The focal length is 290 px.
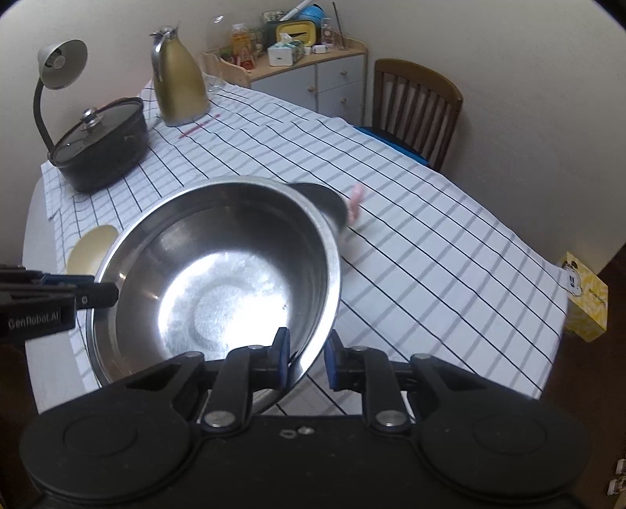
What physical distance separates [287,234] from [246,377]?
0.118 metres

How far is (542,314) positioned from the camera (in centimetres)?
31.9

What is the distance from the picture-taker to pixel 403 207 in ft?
1.454

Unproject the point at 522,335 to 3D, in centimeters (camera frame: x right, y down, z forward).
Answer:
(28.8, 9.4, 30.5)

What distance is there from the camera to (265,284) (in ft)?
0.609

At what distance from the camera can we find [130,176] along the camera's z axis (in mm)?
544

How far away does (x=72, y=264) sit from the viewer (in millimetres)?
348

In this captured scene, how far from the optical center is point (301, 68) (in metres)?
0.862

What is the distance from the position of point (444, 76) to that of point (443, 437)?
3.612ft

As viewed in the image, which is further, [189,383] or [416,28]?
[416,28]

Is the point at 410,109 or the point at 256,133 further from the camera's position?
the point at 410,109

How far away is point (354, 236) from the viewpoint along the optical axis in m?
0.412

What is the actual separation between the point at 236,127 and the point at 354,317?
530 millimetres

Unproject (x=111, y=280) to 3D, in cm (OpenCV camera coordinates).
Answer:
(-13.6, 1.0, 16.8)

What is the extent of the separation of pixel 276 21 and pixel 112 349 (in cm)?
127.6

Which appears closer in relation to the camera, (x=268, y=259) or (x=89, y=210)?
(x=268, y=259)

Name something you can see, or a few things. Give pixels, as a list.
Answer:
- yellow tissue box (585, 302)
- grey desk lamp (59, 67)

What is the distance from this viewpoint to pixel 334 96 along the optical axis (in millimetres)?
1057
